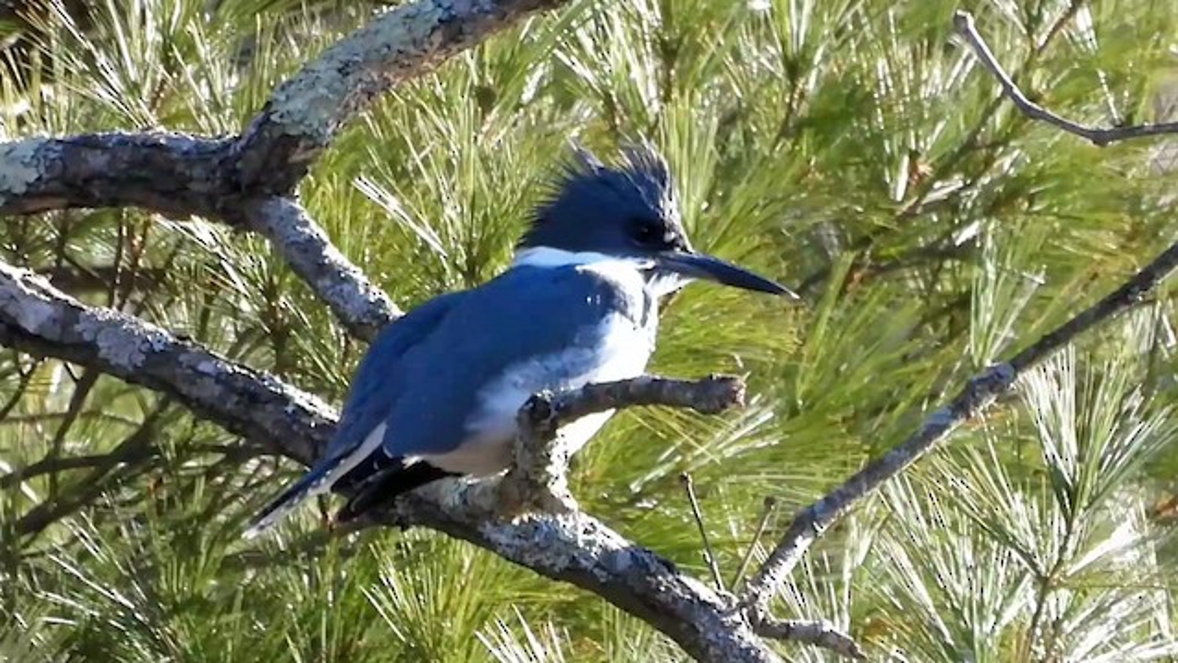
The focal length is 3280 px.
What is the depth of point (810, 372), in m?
1.433
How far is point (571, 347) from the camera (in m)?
1.373
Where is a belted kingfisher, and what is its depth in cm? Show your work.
Position in the image: (516, 339)
Opposite edges: (245, 533), (676, 207)
Apparent span = √((676 - 245)² + (533 - 207)²) = 540 px
True span ≈ 22.5 cm
Depth = focal length × true span / apparent span = 3280 × 22.5 / 540 = 136.7 cm
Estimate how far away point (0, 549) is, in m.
1.541
